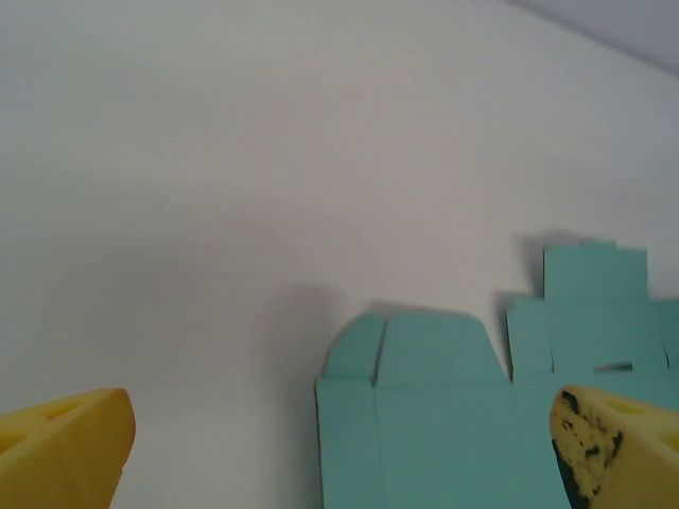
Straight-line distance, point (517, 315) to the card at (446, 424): 9.4 centimetres.
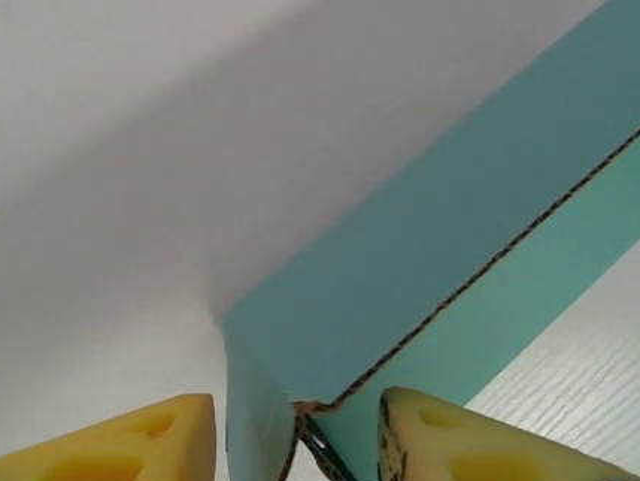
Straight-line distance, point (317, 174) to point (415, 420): 15.4 centimetres.
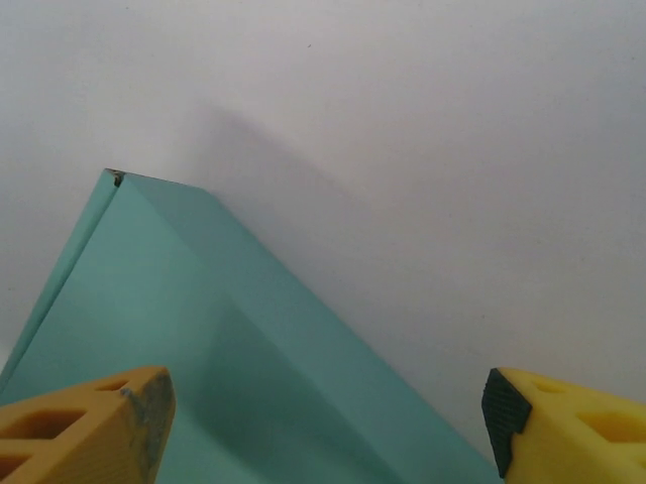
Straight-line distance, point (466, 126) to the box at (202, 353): 9.8 centimetres.
